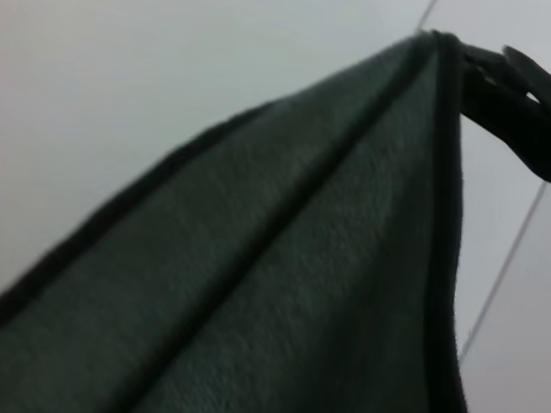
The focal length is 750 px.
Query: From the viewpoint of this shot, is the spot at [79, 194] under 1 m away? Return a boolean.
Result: True
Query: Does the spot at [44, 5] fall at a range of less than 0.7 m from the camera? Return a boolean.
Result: True
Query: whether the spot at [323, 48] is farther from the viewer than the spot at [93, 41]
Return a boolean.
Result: True
